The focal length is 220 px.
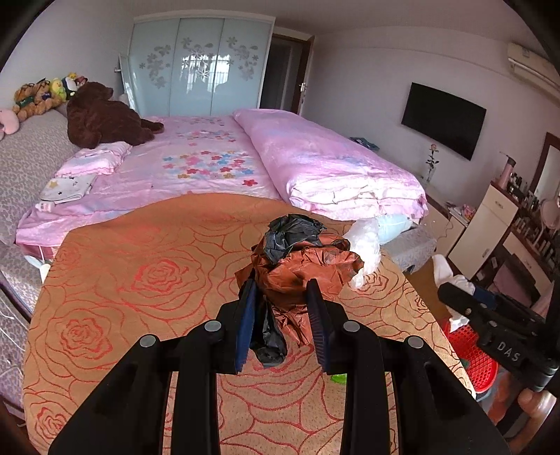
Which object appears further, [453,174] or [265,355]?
[453,174]

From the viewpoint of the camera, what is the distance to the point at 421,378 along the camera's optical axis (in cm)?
4.4

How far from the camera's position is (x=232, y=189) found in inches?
29.40

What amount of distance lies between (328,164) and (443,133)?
5.374 feet

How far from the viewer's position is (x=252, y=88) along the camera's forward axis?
2.886 m

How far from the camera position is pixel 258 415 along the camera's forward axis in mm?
147

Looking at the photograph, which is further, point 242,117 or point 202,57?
point 202,57

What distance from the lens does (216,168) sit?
34.03 inches

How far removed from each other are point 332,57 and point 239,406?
4.110 meters

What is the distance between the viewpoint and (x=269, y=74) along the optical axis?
122.72 inches

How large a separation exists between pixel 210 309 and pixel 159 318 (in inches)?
2.48

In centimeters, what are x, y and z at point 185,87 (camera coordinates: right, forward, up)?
(-144.9, 253.1, 223.9)

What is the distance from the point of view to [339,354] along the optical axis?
65 millimetres

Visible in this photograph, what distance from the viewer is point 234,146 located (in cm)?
112.9

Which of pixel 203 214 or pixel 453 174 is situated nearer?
pixel 203 214

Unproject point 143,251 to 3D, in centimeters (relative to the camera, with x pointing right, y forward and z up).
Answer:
(-20.2, 27.4, -2.7)

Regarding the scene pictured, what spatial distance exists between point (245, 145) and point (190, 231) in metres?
0.979
